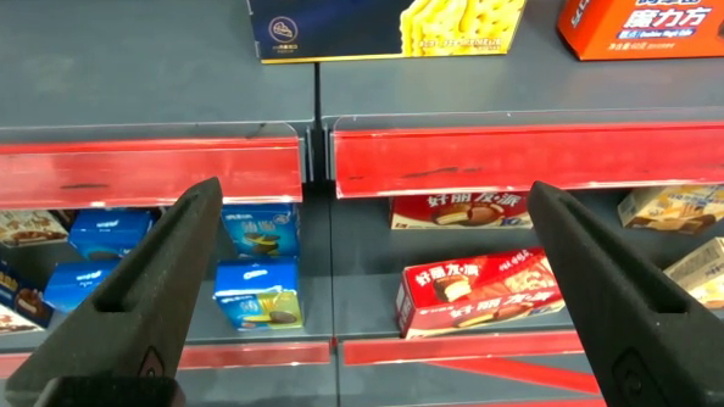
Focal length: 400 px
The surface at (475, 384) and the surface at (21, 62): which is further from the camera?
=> surface at (475, 384)
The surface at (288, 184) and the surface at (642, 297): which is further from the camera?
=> surface at (288, 184)
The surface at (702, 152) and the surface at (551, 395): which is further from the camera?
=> surface at (551, 395)
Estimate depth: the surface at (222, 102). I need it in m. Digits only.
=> 0.226
